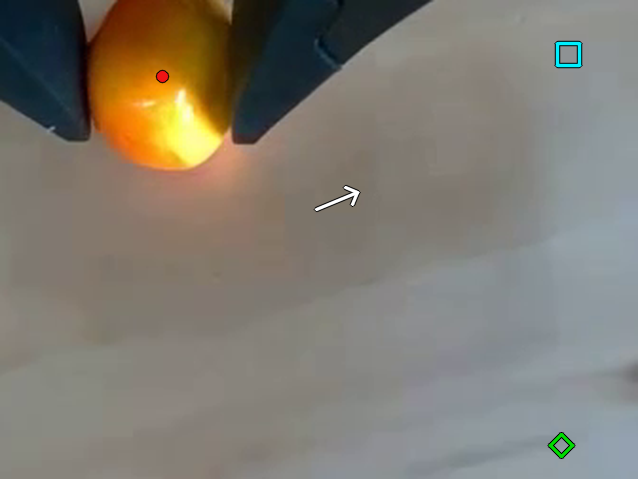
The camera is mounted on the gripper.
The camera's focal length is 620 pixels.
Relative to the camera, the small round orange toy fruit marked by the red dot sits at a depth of 0.09 meters.
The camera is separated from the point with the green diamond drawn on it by 0.11 meters.
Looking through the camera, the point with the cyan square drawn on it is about 0.12 meters away.
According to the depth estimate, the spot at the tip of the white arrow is 0.12 meters from the camera.
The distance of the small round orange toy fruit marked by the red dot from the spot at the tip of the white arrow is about 0.04 meters.
